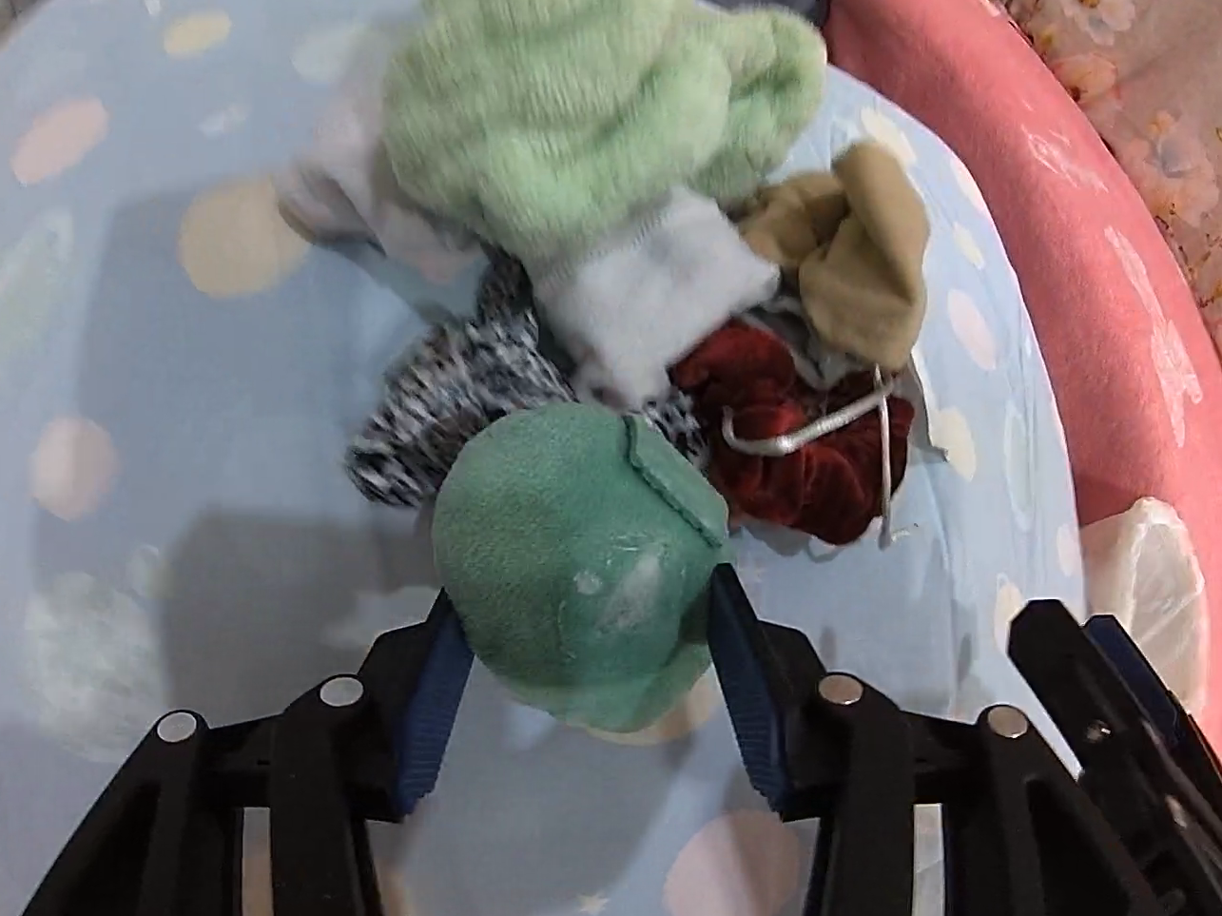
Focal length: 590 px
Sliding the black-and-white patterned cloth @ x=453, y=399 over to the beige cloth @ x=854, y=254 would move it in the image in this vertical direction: up.
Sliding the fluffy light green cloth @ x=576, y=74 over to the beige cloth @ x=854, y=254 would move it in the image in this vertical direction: down.
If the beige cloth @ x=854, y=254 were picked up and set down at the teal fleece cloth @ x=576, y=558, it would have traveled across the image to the left.
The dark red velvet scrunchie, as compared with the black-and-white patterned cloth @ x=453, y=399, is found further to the right in the image.
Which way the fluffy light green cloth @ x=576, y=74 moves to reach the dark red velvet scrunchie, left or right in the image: right.
